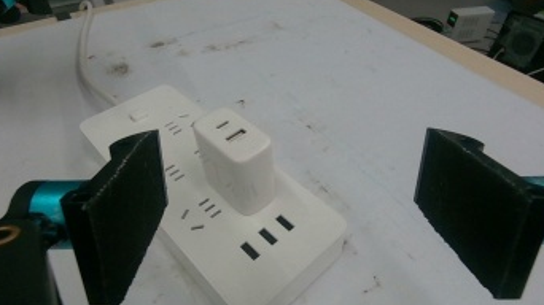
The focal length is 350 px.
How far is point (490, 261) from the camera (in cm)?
8.1
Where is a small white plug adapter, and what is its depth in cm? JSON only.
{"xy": [234, 145], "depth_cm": 18.6}
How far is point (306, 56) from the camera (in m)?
0.406
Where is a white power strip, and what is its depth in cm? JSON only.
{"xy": [255, 256], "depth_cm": 19.4}
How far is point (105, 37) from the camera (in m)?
0.451
